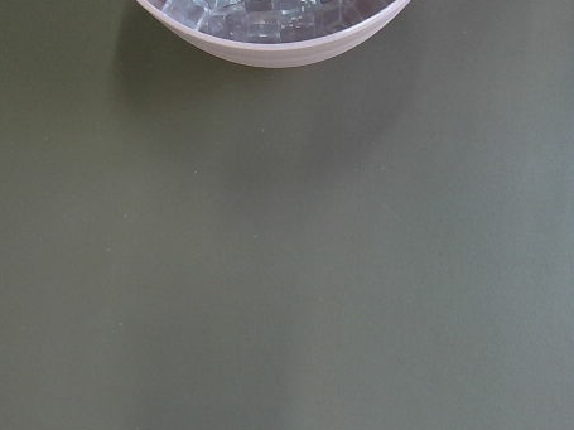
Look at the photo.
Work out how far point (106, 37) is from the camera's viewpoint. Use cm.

Point (106, 37) sits about 39.5 cm away.

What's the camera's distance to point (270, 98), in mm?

Maybe 383 mm.

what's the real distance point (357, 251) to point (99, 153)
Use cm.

That's roughly 18.1 cm.

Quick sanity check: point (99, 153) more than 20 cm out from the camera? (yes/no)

Yes

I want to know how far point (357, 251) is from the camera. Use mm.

Depth: 365 mm.

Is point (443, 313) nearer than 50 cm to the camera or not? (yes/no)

Yes

